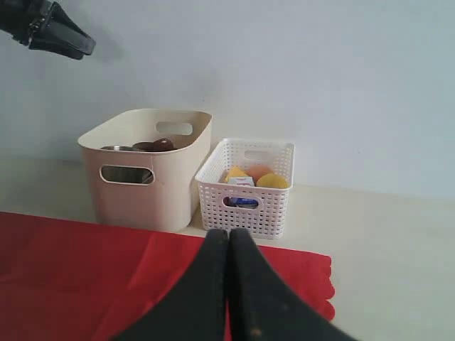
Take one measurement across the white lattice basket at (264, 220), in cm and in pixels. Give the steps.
Physical size ≈ 13.3 cm
Edge pixels: (198, 182), (289, 192)
Size in the image = √((289 - 198)² + (192 - 182)²) = 92 px
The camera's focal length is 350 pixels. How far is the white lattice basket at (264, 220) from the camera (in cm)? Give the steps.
Distance = focal length × physical size / size in the image = 350 × 13.3 / 92 = 50.6 cm
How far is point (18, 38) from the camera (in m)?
0.42
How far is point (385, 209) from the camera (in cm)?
62.3
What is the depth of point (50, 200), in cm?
64.2
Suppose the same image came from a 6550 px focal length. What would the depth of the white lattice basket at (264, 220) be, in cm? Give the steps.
Distance = focal length × physical size / size in the image = 6550 × 13.3 / 92 = 946.9 cm
